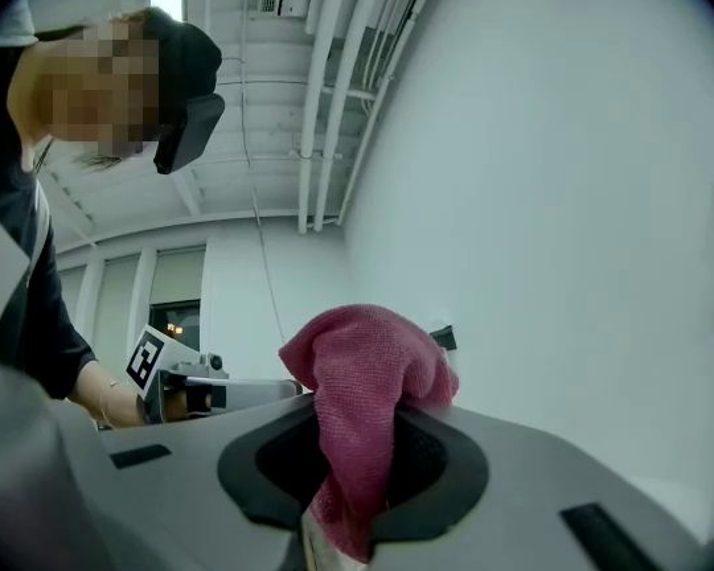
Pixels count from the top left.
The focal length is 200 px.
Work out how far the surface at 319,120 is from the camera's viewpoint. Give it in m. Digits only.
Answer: 1.36
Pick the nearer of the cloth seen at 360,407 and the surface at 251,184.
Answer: cloth seen at 360,407
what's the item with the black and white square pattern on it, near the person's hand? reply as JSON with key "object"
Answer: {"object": "fiducial marker"}
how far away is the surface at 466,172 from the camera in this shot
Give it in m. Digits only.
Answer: 0.65
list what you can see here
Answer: A pink cloth, black gripper jaws, a person in a dark top, a black and white square marker, white walls, ceiling pipes and a window.
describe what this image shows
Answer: A gripper holds a pink cloth in its black jaws while a person in a dark top and black cap, with a device at the front of their head, stands to the left in a white room with exposed ceiling pipes.
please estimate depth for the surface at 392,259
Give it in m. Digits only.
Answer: 1.26
